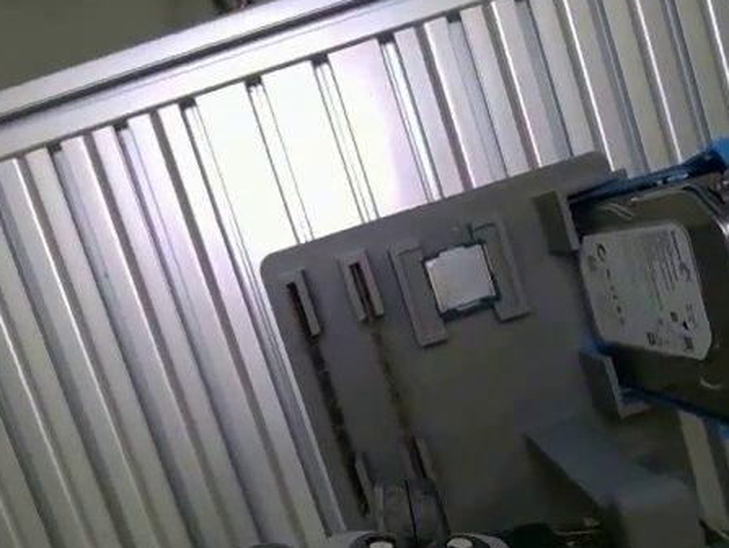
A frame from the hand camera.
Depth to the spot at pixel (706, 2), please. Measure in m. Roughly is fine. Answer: The depth at the spot at pixel (706, 2) is 0.38 m.
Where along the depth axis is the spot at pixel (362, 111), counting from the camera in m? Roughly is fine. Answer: The spot at pixel (362, 111) appears at a camera distance of 0.37 m.
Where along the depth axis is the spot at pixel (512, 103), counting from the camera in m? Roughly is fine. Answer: From the viewpoint of this photo, the spot at pixel (512, 103) is 0.37 m away.
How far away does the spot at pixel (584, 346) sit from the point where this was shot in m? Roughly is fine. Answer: The estimated depth of the spot at pixel (584, 346) from the camera is 0.37 m.
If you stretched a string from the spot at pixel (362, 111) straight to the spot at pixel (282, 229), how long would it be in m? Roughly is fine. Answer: As the crow flies, the spot at pixel (362, 111) to the spot at pixel (282, 229) is 0.08 m.
